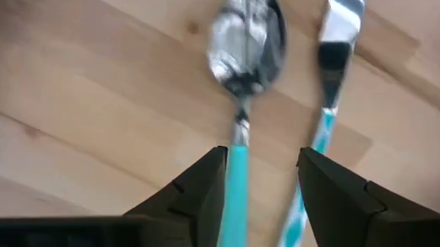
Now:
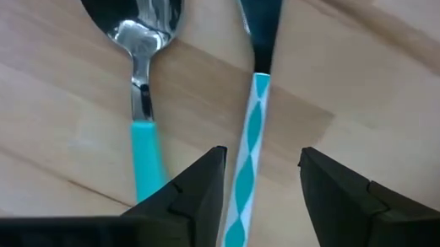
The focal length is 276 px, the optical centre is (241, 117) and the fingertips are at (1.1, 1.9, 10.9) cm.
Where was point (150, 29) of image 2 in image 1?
[253, 80]
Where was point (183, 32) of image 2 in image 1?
[277, 84]
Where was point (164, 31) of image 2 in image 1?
[263, 82]
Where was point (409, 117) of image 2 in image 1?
[423, 143]
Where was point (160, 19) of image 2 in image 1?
[262, 73]
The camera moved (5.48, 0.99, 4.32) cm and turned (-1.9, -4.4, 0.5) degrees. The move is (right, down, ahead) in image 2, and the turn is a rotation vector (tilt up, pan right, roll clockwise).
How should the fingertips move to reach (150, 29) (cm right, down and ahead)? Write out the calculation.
In image 1: (253, 80)
Lens distortion: small
With the camera's turn undone = (253, 80) rotated by (1.9, 4.4, -0.5) degrees = (274, 70)
Parallax in x = 274 - 150 = 124 px
Pixels from centre = 274 - 241 = 33 px
Depth = (focal length * move right - pixels from centre * move ahead) / parallax = (276 * 5.48 - 33 * 4.32) / 124 = (1512.48 - 142.56) / 124 = 1369.92 / 124 = 11.0 cm
Right of the camera = (x - centre x) * depth / focal length = (150 - 241) * 11.0 / 276 = -3.6 cm
Down from the camera = (y - centre y) * depth / focal length = (29 - 117) * 11.0 / 276 = -3.5 cm
From the fingertips = (right, down, depth) - fingertips = (-3.6, -3.5, 11.0) - (1.1, 1.9, 10.9) = (-4.7, -5.4, 0.1) cm
Between the fingers? no
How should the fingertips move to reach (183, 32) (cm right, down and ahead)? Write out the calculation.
In image 1: (277, 84)
Lens distortion: small
With the camera's turn undone = (277, 84) rotated by (1.9, 4.4, -0.5) degrees = (299, 74)
Parallax in x = 299 - 183 = 116 px
Pixels from centre = 299 - 241 = 58 px
Depth = (focal length * move right - pixels from centre * move ahead) / parallax = (276 * 5.48 - 58 * 4.32) / 116 = (1512.48 - 250.56) / 116 = 1261.92 / 116 = 10.9 cm
Right of the camera = (x - centre x) * depth / focal length = (183 - 241) * 10.9 / 276 = -2.3 cm
Down from the camera = (y - centre y) * depth / focal length = (32 - 117) * 10.9 / 276 = -3.4 cm
From the fingertips = (right, down, depth) - fingertips = (-2.3, -3.4, 10.9) - (1.1, 1.9, 10.9) = (-3.4, -5.3, 0.0) cm
Between the fingers? no
